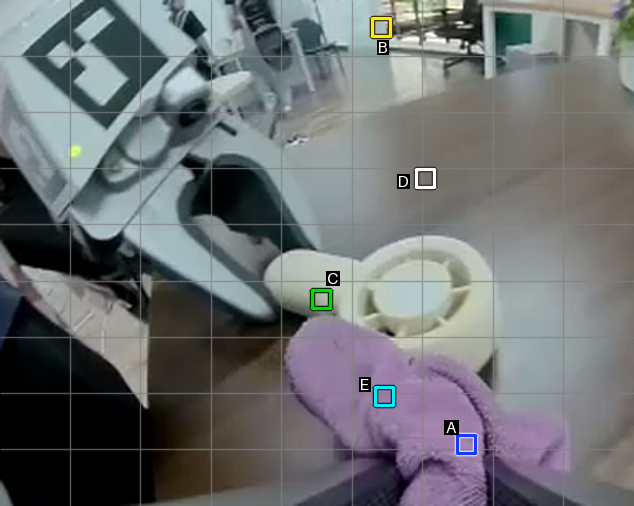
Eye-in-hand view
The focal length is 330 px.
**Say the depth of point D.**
~0.280 m

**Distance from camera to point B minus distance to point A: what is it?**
~4.378 m

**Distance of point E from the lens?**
~0.102 m

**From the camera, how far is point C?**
~0.177 m

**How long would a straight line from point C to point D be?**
~0.165 m

